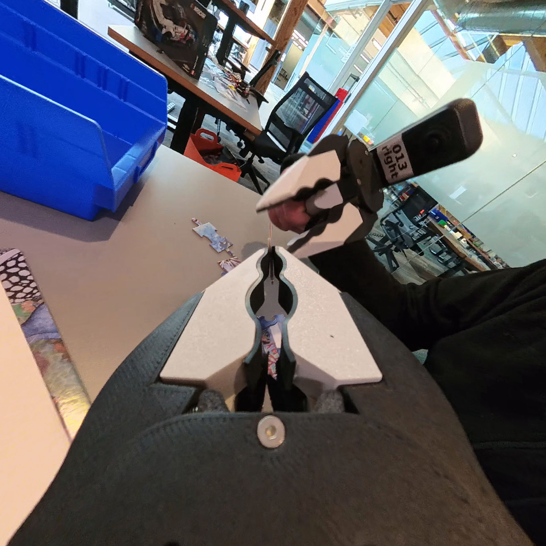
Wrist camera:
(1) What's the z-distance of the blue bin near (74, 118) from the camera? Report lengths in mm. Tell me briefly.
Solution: Maybe 154 mm.
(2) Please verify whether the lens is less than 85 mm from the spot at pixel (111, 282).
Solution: No
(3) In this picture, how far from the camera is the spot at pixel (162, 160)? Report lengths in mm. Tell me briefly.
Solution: Roughly 365 mm.
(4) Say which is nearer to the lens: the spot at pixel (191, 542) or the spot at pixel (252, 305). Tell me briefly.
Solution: I'd say the spot at pixel (191, 542).
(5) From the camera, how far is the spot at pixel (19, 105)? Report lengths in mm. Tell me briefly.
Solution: It's about 148 mm away.
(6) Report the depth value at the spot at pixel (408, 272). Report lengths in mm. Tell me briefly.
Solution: Estimated at 3416 mm.
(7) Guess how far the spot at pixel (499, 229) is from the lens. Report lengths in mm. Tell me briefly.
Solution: The spot at pixel (499, 229) sits about 1564 mm away.
